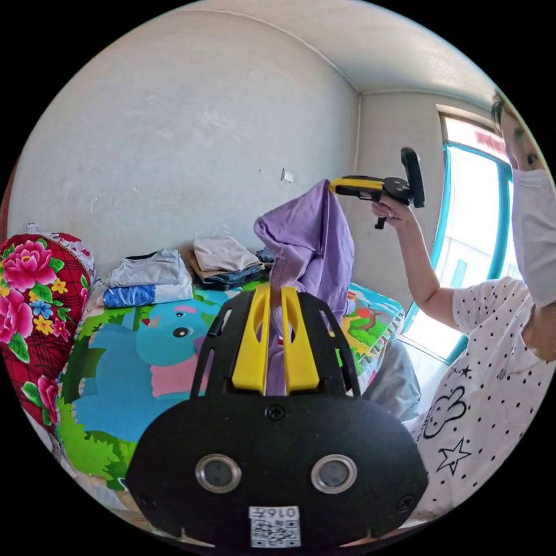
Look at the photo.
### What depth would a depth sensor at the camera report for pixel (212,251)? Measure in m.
1.023 meters.

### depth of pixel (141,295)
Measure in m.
0.599 meters.

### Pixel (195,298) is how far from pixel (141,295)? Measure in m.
0.277 meters.

